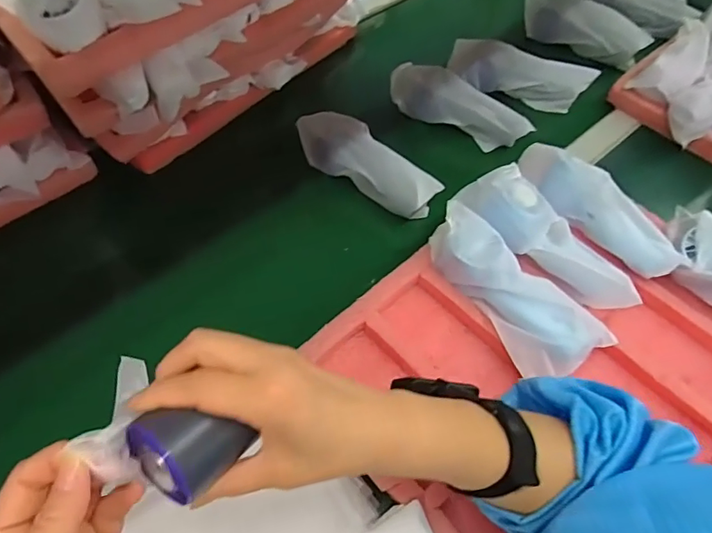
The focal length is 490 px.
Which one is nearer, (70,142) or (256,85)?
(70,142)

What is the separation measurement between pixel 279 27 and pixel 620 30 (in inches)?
20.18

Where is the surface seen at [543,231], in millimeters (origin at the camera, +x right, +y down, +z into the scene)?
(186, -35, 506)

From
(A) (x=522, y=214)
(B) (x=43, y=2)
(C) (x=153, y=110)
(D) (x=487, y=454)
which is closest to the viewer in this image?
(D) (x=487, y=454)

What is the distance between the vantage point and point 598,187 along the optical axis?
0.531 meters

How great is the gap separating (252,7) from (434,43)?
746 mm

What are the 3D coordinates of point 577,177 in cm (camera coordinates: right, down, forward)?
(23.3, -9.5, 53.9)

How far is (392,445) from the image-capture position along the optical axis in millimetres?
289

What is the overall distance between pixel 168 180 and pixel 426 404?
0.567 m

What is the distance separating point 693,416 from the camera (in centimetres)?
46.1

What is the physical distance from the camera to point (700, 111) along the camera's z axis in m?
0.651

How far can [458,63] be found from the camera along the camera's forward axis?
2.404 ft

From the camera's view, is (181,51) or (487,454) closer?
(487,454)

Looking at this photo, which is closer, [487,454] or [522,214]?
[487,454]

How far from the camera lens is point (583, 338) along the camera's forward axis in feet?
1.498

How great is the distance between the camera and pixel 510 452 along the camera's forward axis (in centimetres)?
32.3

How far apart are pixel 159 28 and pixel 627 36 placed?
671 mm

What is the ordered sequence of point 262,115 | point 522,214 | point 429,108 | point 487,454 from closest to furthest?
point 487,454
point 522,214
point 429,108
point 262,115

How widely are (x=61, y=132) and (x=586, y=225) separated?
2.031 ft

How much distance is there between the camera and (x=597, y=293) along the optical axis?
1.613 feet

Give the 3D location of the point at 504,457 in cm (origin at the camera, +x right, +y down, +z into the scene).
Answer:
(9.4, 12.3, 32.2)

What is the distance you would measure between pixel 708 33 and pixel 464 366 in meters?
0.624

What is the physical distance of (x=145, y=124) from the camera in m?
0.567
